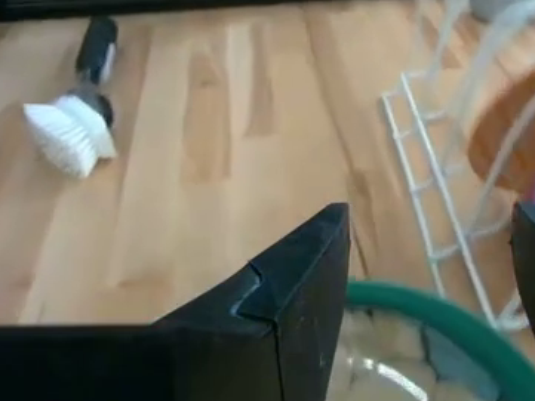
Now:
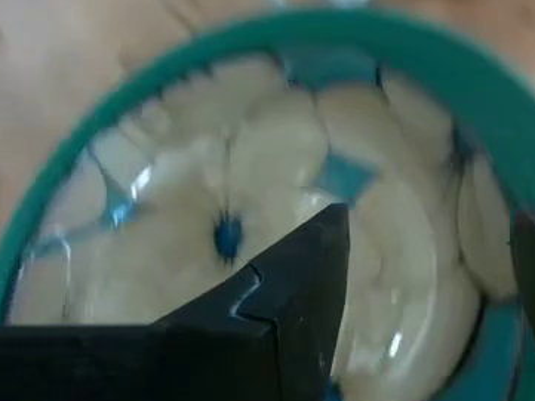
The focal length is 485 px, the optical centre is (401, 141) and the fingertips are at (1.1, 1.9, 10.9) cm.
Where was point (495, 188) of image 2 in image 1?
out of view
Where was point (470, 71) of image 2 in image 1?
out of view
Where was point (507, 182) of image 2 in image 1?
out of view
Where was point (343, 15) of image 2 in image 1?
[491, 333]
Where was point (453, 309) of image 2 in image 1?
out of view
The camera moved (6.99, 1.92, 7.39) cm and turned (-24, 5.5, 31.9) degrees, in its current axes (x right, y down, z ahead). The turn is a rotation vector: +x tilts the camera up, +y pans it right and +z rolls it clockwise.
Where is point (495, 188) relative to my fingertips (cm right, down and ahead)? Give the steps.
In image 1: out of view, so can't triangulate
Depth by eye ≈ 18.0 cm
Right of the camera = (x - centre x) * depth / focal length = (495 - 401) * 18.0 / 485 = 3.5 cm
Down from the camera = (y - centre y) * depth / focal length = (188 - 141) * 18.0 / 485 = 1.7 cm
From the fingertips = (right, down, depth) - fingertips = (3.5, 1.7, 18.0) - (1.1, 1.9, 10.9) = (2.4, -0.2, 7.1) cm
Between the fingers? no
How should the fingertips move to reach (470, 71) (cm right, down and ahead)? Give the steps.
In image 1: out of view, so can't triangulate
Depth by eye ≈ 19.3 cm
Right of the camera = (x - centre x) * depth / focal length = (470 - 401) * 19.3 / 485 = 2.7 cm
Down from the camera = (y - centre y) * depth / focal length = (71 - 141) * 19.3 / 485 = -2.8 cm
From the fingertips = (right, down, depth) - fingertips = (2.7, -2.8, 19.3) - (1.1, 1.9, 10.9) = (1.6, -4.7, 8.4) cm
Between the fingers? no
